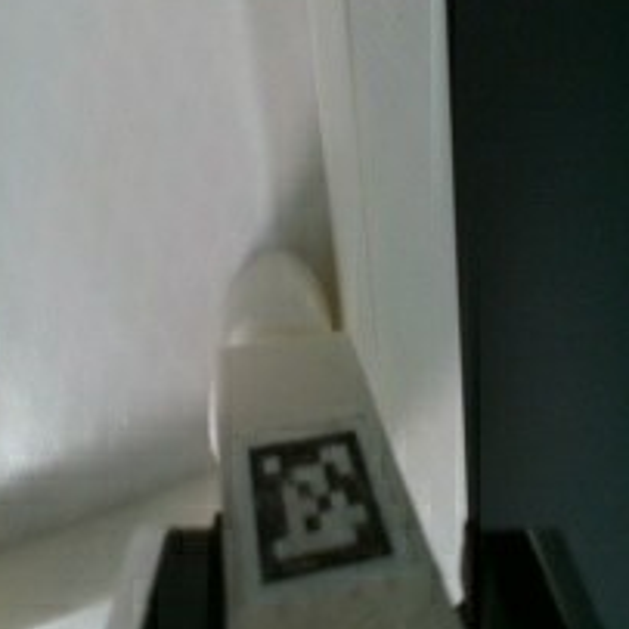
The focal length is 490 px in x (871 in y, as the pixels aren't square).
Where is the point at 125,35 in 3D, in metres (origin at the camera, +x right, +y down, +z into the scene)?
(-0.047, -0.039, 0.121)

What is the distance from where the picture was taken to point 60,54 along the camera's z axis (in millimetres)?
120

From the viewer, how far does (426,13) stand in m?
0.101

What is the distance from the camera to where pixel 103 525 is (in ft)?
0.475

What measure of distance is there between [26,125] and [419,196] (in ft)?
0.321

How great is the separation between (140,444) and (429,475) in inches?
3.25

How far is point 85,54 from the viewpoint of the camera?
0.121 m

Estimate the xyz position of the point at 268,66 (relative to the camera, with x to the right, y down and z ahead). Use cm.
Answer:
(-1.2, -3.6, 12.5)

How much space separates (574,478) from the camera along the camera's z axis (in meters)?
0.167

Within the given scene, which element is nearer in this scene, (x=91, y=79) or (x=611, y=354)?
(x=91, y=79)

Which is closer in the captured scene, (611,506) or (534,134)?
(534,134)

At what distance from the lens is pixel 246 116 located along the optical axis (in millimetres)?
128

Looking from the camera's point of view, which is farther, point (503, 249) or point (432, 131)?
point (503, 249)

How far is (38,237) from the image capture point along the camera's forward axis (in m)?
0.129

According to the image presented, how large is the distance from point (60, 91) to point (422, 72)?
0.290 ft

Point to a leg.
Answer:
(311, 457)

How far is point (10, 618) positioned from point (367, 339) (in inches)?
4.05

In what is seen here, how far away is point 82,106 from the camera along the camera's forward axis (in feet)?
0.404
